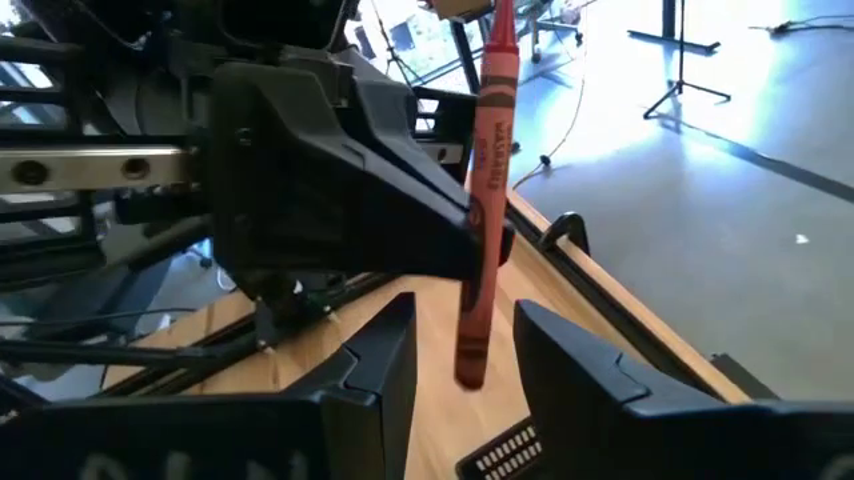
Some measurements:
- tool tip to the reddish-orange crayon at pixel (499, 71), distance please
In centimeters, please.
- Approx. 5.7 cm.
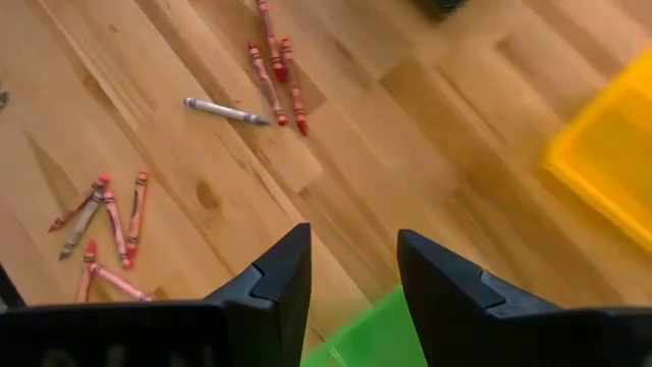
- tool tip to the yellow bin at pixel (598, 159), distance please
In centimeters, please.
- Approx. 25.7 cm.
